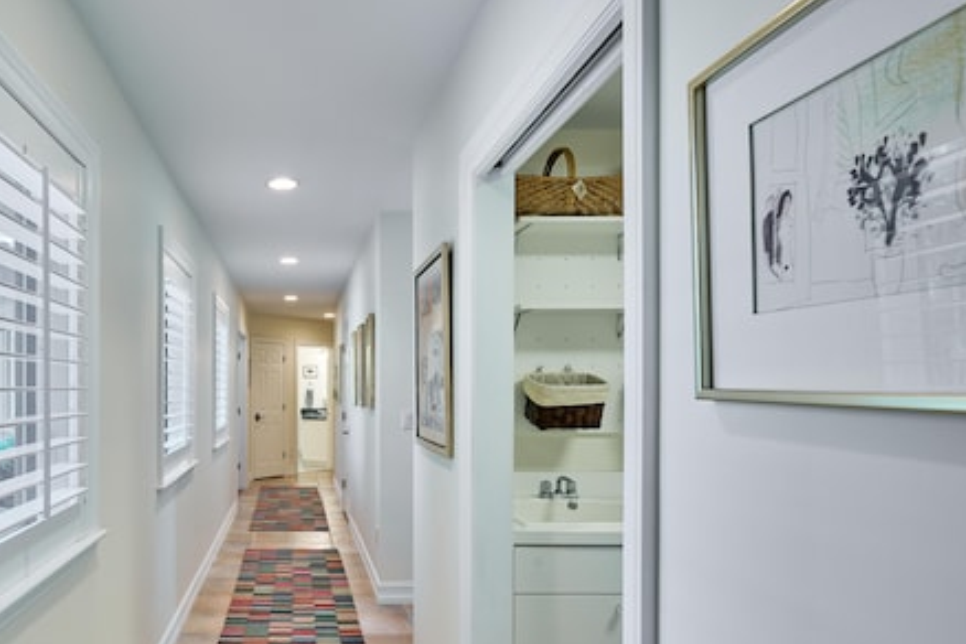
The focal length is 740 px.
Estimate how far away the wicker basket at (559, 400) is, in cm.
267.6
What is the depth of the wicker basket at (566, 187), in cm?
254.9
